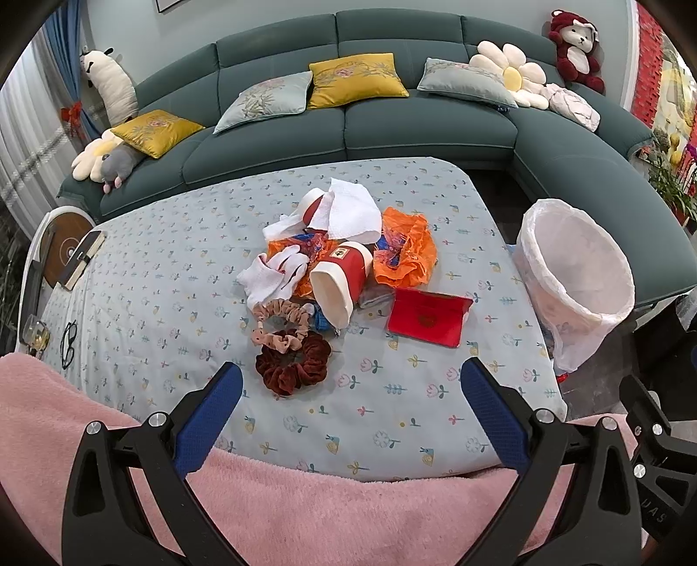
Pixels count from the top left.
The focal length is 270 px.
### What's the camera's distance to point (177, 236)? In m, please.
Maybe 0.487 m.

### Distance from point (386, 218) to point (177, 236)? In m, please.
Roughly 0.437 m in a straight line.

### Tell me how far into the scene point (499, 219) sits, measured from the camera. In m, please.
1.019 m or so.

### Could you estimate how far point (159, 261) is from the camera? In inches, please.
I'd estimate 17.7 in.

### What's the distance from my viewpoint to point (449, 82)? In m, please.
That's 0.824 m.

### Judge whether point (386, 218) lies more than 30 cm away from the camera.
Yes

